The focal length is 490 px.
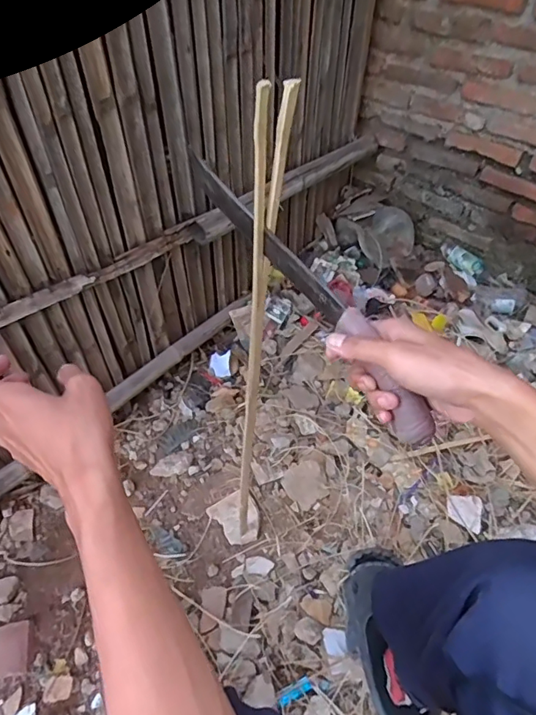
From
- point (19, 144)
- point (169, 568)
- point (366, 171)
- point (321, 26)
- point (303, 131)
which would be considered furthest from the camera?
point (366, 171)

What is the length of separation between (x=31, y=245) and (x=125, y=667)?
782 mm

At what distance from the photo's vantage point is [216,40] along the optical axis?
39.22 inches

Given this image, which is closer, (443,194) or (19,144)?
(19,144)

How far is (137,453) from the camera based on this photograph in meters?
1.177

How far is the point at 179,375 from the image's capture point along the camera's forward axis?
131.2 centimetres

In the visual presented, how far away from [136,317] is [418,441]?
86.4 centimetres

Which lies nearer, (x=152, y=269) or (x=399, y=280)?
(x=152, y=269)

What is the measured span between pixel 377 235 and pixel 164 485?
3.512ft

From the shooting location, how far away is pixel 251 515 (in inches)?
40.85

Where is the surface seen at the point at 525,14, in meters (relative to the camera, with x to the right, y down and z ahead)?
(0.649, -0.863, 1.226)

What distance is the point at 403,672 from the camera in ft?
2.258

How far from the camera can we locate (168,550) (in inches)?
39.07

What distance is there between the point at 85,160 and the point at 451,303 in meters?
1.065

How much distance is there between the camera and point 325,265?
156.4cm

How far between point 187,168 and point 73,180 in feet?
0.910

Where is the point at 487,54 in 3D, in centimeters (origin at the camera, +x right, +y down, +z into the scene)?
(59.0, -81.2, 130.7)

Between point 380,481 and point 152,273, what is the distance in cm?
69.7

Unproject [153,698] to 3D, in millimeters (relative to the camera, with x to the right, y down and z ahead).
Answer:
(-64, 192, 275)

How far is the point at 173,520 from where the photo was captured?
3.418 ft

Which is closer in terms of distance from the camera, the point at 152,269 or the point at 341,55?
the point at 152,269

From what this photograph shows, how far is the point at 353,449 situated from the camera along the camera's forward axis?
3.702ft

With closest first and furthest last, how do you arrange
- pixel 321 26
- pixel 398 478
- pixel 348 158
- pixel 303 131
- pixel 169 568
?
1. pixel 169 568
2. pixel 398 478
3. pixel 321 26
4. pixel 303 131
5. pixel 348 158
